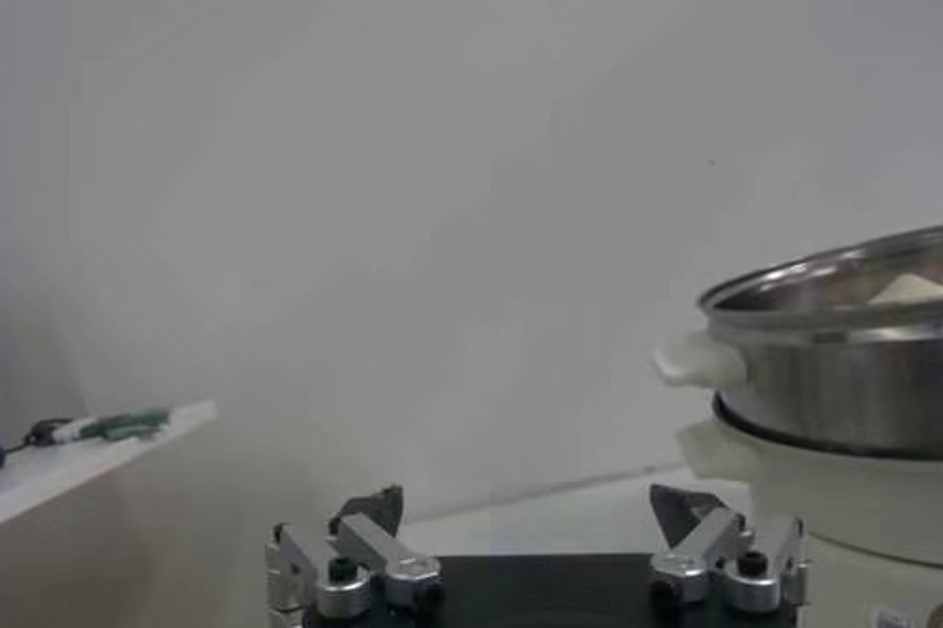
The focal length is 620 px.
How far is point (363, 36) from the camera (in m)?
0.68
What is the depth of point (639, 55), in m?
0.65
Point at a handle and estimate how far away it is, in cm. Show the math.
Pixel: (697, 361)
Edge pixels: (652, 360), (742, 360)
Span in pixels = 742 − 652 = 90 px
True span ≈ 5.6 cm
Depth = focal length × true span ÷ span in pixels = 620 × 5.6 ÷ 90 = 38.6 cm
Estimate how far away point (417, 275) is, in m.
0.72
